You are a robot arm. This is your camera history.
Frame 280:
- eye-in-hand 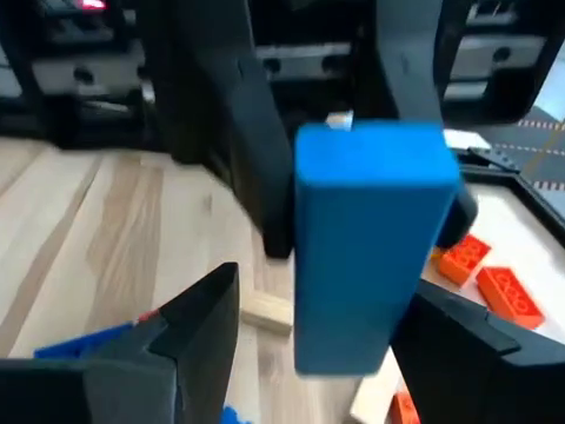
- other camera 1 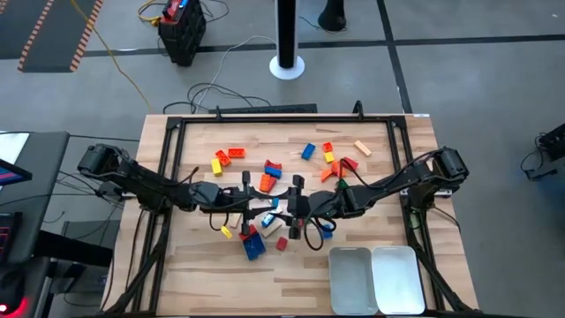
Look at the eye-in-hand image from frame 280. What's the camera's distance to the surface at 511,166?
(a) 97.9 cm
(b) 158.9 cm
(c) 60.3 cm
c
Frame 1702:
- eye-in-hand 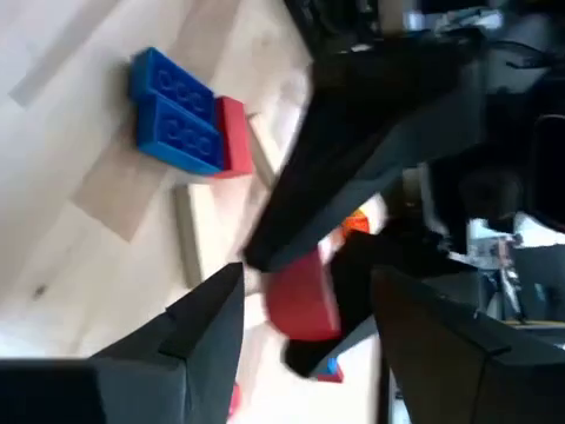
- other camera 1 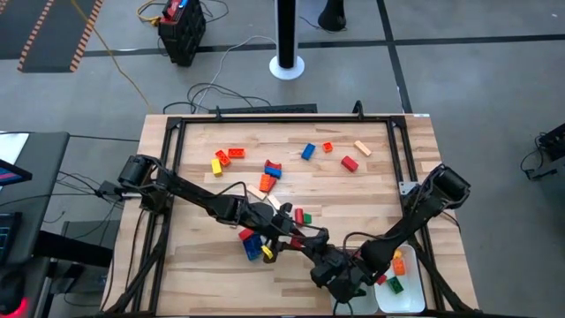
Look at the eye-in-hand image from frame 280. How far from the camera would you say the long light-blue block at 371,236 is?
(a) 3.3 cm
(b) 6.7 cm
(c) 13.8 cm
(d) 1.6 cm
b
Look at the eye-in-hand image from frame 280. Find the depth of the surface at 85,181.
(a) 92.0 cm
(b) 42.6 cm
b
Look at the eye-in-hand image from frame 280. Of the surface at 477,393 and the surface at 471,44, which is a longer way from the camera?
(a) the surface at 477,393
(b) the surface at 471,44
b
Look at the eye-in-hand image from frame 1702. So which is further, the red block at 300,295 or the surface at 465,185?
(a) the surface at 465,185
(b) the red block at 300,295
a
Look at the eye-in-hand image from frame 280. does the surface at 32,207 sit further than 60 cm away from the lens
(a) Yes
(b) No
b
